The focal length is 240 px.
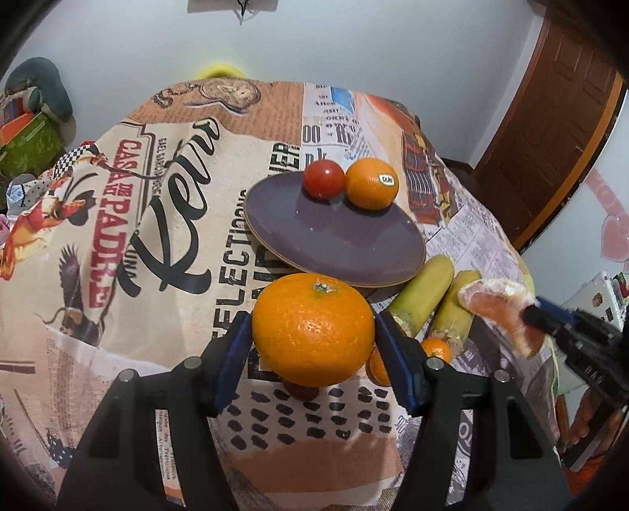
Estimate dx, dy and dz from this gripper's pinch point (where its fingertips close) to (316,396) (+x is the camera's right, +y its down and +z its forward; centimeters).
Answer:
(0.1, 6.7, 1.9)

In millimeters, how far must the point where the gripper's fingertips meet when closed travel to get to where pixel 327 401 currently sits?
73

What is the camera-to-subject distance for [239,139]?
1.071 feet

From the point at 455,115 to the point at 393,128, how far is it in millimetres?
1536

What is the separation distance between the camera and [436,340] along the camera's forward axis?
6.89 inches

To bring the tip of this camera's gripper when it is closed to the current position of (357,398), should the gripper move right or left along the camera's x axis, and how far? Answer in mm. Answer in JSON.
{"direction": "right", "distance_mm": 32}

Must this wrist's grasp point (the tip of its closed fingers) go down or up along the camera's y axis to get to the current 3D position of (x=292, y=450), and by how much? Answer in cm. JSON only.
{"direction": "down", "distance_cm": 9.5}

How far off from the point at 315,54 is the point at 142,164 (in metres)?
1.13

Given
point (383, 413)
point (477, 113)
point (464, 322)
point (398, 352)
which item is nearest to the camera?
point (398, 352)

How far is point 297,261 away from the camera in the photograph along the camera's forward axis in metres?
0.19

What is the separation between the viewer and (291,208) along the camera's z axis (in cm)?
25.8

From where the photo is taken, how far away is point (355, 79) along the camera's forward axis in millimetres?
1075

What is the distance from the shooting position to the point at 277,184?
0.27 m

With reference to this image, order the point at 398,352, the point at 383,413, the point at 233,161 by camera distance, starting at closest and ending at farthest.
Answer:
the point at 398,352 < the point at 383,413 < the point at 233,161

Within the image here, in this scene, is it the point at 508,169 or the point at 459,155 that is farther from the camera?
the point at 459,155

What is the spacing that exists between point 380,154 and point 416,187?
82 millimetres

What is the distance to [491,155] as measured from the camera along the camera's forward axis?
5.167 ft

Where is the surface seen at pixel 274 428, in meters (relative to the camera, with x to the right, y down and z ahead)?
(-0.027, 0.117, 0.129)

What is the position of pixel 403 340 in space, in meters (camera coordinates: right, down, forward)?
(0.036, 0.035, 0.089)

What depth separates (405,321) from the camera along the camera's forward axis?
0.17 m

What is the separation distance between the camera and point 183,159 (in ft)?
0.78

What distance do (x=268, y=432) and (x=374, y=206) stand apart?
0.25 metres

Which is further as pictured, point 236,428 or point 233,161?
point 233,161

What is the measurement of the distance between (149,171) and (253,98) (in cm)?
26.1

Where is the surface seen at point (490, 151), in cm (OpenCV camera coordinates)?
(153.8, -89.7, 157.1)

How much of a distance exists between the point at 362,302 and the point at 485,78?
81.78 inches
